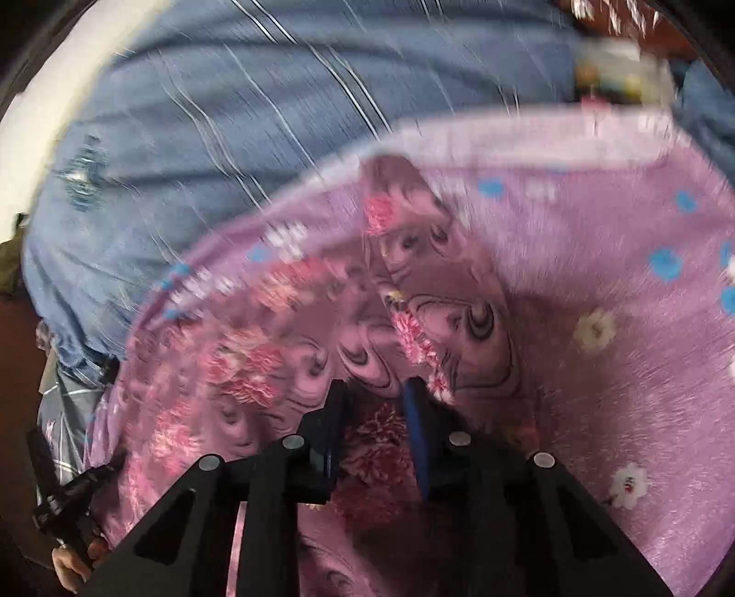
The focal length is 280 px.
**Are the camera and the surface at (171,168) separated by more than 110 millimeters?**
Yes

**Determine whether the surface at (482,135) is positioned at a distance of less than 400 millimeters from the camera.**
Yes

**What's the range from the camera to the surface at (269,463) (mm)?**
About 68 millimeters

**the depth at the surface at (323,254) (mm)?**
About 222 millimeters

**Range to the surface at (457,149) (mm)?**
About 201 millimeters

**What distance separates the surface at (450,207) from the camera (mm)?**
About 183 millimeters

